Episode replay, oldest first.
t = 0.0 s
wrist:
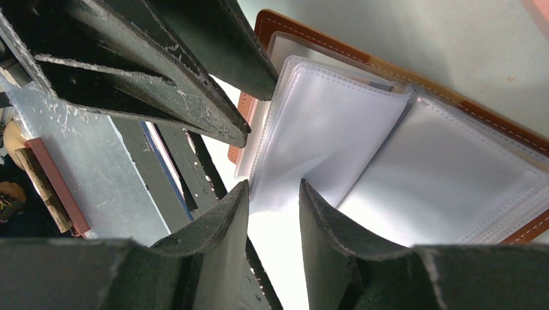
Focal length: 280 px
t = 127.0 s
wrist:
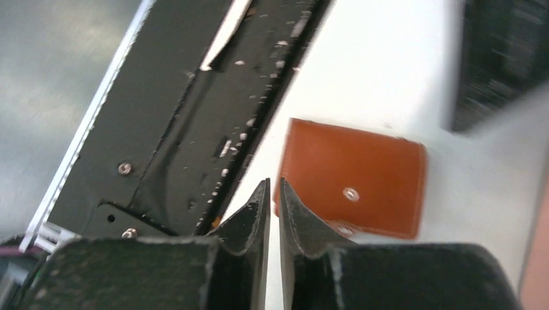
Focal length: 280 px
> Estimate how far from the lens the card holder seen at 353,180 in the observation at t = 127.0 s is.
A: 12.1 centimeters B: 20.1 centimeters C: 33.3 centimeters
B: 20.1 centimeters
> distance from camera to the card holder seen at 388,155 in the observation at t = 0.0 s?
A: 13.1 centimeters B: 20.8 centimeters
A: 13.1 centimeters
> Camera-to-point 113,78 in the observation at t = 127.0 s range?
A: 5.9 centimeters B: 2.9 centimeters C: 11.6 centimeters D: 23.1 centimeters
D: 23.1 centimeters
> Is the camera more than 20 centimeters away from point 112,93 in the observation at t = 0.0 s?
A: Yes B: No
B: No
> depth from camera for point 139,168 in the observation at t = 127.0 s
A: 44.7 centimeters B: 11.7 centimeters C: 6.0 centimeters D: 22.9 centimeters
D: 22.9 centimeters
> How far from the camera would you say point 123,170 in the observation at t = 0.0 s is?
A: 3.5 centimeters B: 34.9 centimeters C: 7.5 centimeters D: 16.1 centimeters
B: 34.9 centimeters
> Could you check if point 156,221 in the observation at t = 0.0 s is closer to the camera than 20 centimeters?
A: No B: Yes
A: No
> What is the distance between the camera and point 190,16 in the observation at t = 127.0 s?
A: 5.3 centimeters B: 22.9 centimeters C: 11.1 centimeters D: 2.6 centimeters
B: 22.9 centimeters
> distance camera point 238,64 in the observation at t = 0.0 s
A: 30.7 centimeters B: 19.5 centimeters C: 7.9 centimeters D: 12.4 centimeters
D: 12.4 centimeters
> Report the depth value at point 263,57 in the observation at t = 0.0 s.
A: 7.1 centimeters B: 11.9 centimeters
B: 11.9 centimeters
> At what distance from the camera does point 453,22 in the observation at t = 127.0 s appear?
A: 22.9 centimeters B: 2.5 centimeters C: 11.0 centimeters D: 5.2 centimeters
A: 22.9 centimeters
